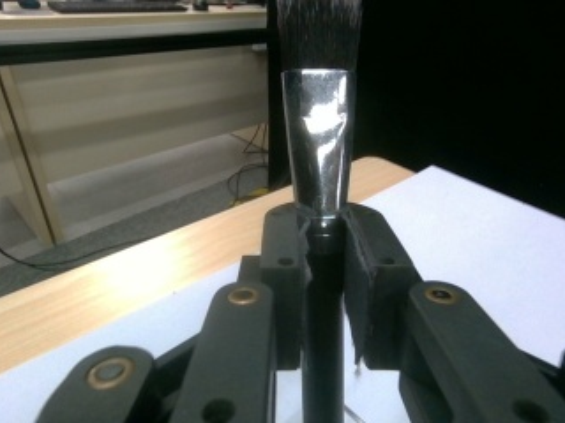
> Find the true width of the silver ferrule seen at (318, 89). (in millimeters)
14mm
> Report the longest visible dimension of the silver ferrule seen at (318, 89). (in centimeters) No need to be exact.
3cm
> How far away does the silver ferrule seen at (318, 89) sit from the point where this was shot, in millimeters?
82mm
